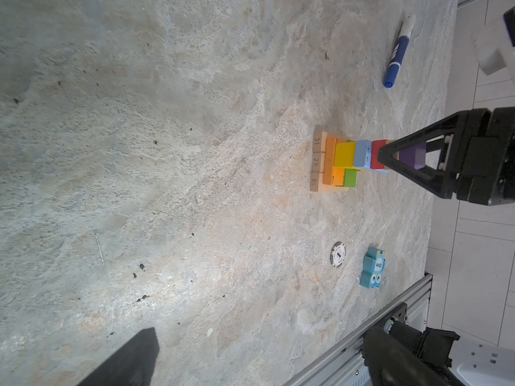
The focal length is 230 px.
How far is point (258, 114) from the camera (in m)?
0.25
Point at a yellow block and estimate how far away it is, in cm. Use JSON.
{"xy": [344, 150], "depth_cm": 28.4}
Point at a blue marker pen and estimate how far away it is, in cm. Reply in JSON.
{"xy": [408, 23], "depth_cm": 40.5}
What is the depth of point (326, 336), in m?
0.40
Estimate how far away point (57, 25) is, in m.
0.15
